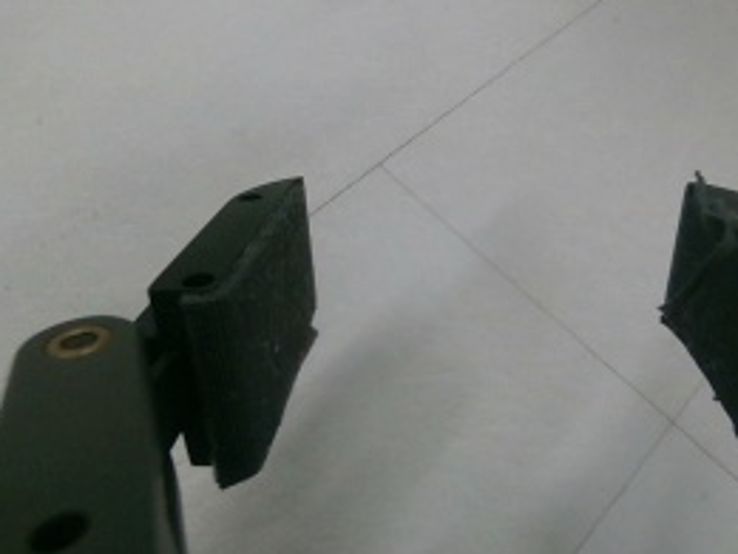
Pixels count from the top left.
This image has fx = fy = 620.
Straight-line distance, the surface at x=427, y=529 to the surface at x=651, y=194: 4in.
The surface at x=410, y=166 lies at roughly 6in from the camera.
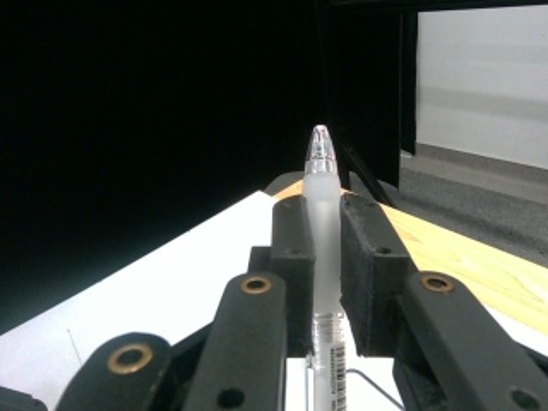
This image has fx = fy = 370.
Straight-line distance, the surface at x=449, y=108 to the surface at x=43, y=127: 60in.
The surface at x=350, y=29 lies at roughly 47in from the camera.
